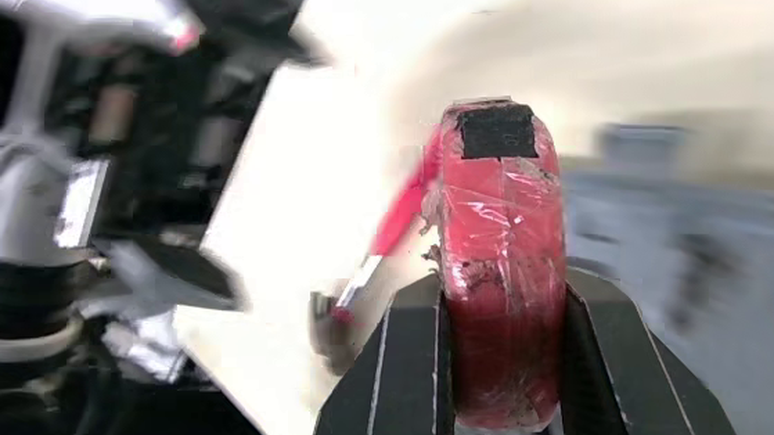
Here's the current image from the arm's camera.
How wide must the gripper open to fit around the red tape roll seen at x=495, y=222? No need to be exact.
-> 2 cm
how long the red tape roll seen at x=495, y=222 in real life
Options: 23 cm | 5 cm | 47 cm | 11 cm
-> 5 cm
